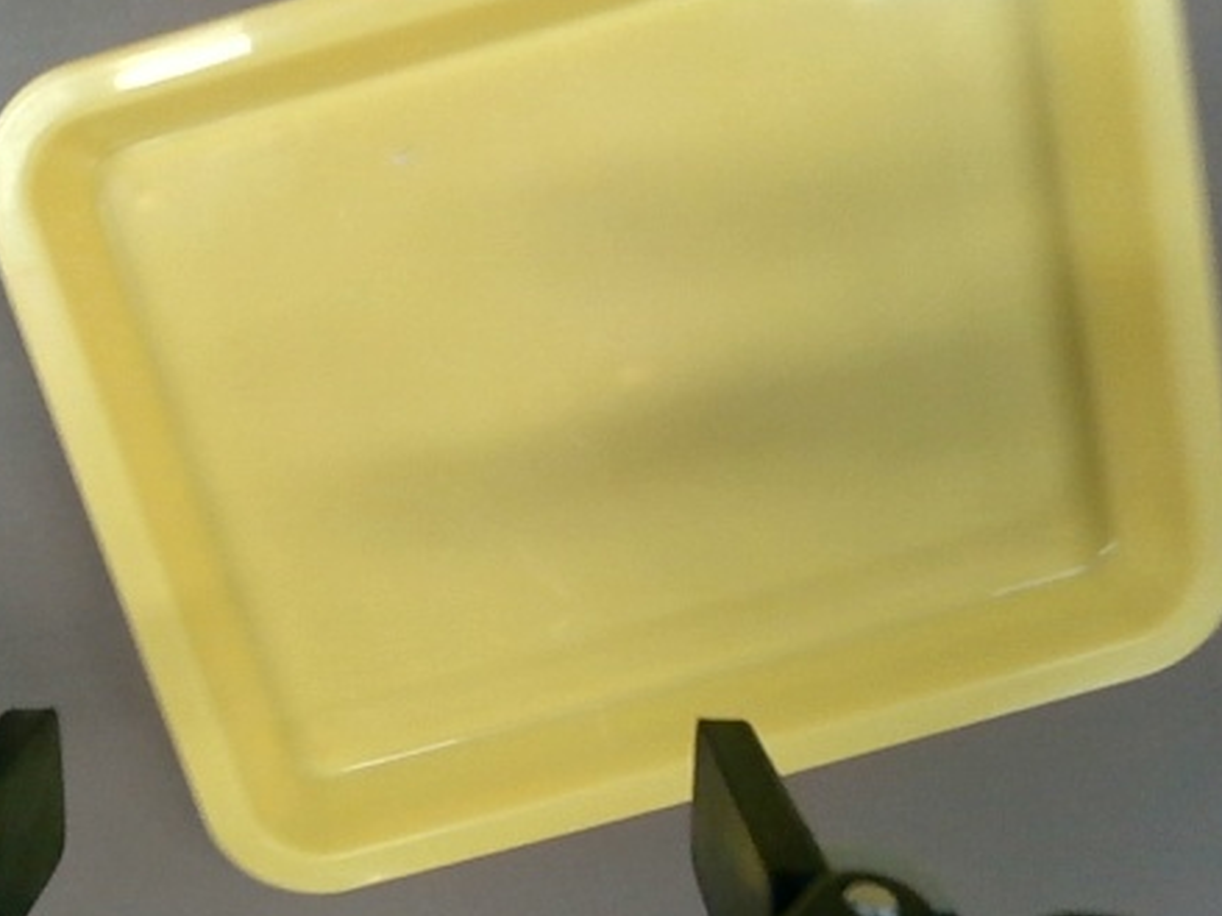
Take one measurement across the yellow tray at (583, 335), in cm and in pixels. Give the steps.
Real size ≈ 33.6 cm
Opposite edges: (89, 508), (1200, 201)
Size in pixels = √((1200 - 89)² + (508 - 201)²) = 1153 px
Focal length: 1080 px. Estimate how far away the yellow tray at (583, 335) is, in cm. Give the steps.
Distance from the camera = focal length × real size / size in pixels = 1080 × 33.6 / 1153 = 31.5 cm
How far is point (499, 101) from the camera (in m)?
0.325
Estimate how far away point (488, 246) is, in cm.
33.3
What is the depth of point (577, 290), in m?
0.337
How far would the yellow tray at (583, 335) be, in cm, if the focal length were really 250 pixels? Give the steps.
Distance from the camera = focal length × real size / size in pixels = 250 × 33.6 / 1153 = 7.3 cm
